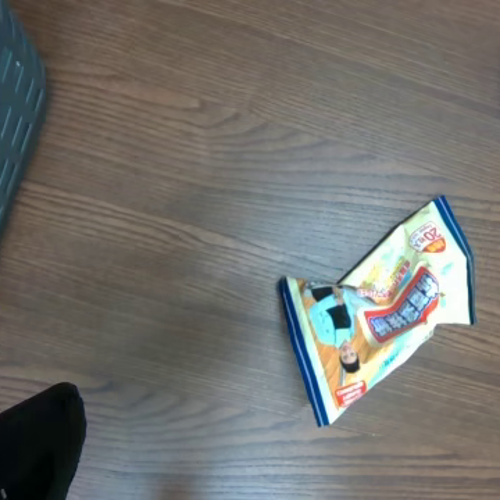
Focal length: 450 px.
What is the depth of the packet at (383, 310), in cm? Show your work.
Actual span ≈ 19.7 cm
Endpoints: (296, 356), (473, 263)
Span in pixels = √((473 - 296)² + (356 - 263)²) = 200 px
Distance from the camera = focal length · actual span / span in pixels = 450 · 19.7 / 200 = 44.3 cm
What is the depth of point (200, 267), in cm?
44.0
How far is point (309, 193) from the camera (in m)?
0.460
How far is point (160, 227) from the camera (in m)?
0.435
